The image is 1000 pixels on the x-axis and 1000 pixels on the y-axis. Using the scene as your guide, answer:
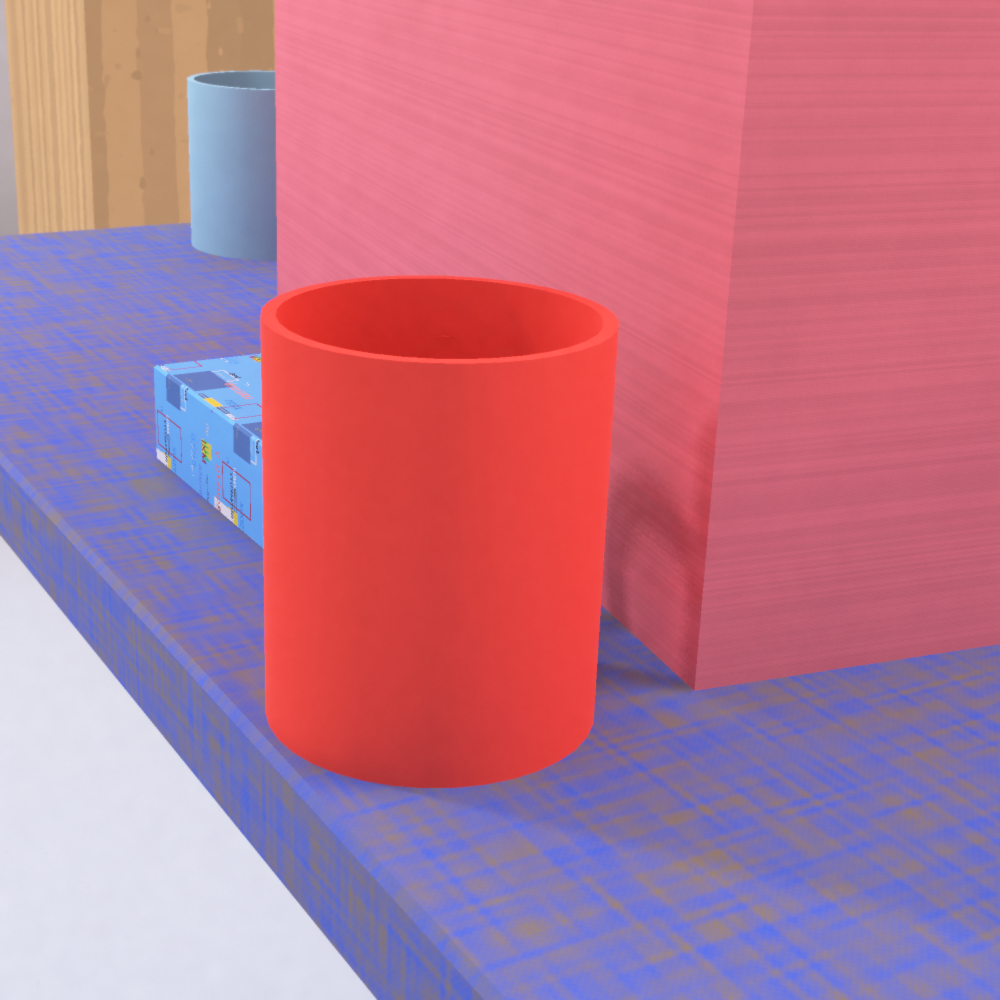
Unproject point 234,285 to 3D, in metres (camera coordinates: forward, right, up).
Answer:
(0.746, -0.118, 0.096)

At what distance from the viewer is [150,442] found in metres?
0.538

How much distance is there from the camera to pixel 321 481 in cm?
32.4

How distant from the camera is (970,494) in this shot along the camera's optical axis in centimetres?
39.6

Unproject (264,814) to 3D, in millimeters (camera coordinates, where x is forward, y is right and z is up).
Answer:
(359, -50, -67)

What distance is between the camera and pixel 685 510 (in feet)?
1.250

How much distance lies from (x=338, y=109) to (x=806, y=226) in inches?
11.43

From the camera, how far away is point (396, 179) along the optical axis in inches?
21.67

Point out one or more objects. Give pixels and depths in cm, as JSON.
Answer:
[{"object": "mug", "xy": [434, 524], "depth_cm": 32.0}]

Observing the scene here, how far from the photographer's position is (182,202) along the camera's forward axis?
2050 millimetres

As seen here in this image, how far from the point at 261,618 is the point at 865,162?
0.589 ft

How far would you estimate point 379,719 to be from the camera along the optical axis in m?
0.335

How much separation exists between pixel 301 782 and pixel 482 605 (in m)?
0.054

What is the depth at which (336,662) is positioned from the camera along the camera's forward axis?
1.099ft

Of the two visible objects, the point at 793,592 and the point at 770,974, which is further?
the point at 793,592

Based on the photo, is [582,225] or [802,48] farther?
[582,225]

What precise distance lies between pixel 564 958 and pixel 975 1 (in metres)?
0.213

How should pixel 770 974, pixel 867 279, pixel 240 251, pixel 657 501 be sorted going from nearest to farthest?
pixel 770 974 < pixel 867 279 < pixel 657 501 < pixel 240 251
